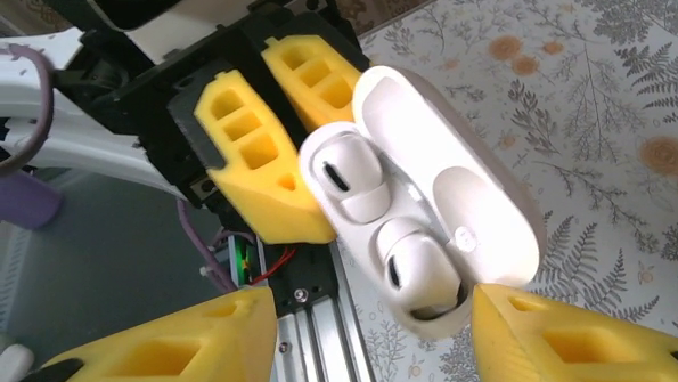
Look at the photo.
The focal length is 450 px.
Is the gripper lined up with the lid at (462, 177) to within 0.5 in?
No.
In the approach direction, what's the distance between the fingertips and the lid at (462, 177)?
1.6 cm.
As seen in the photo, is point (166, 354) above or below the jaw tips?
Below.
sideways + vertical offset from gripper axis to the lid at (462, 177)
2.0 cm to the right, then 2.2 cm up.
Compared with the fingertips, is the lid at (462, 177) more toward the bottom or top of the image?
Top.
